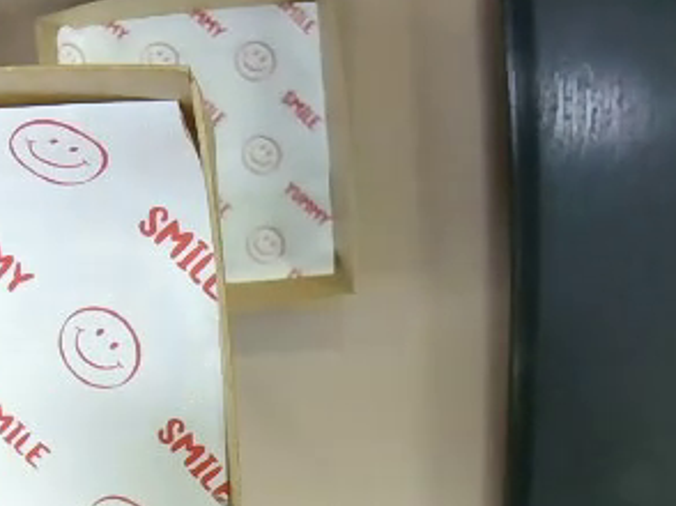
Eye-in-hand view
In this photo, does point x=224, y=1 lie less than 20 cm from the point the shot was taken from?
No
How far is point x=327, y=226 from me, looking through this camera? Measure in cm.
39.6
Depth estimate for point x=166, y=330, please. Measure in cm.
14.4
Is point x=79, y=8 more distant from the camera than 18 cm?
Yes
